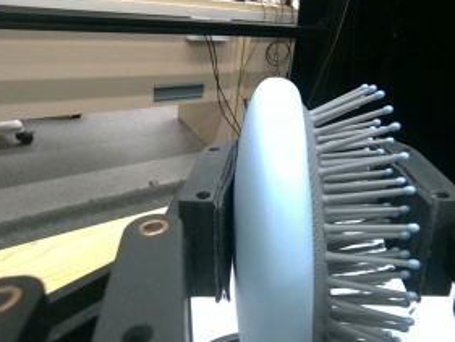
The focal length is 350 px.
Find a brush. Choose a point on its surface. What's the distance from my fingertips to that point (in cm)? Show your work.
Where the fingertips would meet: at (301, 170), depth ≈ 11.4 cm
Brush: at (289, 294), depth ≈ 7.0 cm
Ahead = object depth - fingertip depth = 7.0 - 11.4 = -4.4 cm
Right of the fingertips ≈ -0.6 cm
Down from the fingertips ≈ 2.2 cm
Distance = √(ahead² + right² + down²) = √((-4.4)² + (-0.6)² + 2.2²) = 5.0 cm
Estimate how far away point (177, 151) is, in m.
1.718
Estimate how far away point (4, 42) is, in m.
1.010
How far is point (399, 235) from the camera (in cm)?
8.0
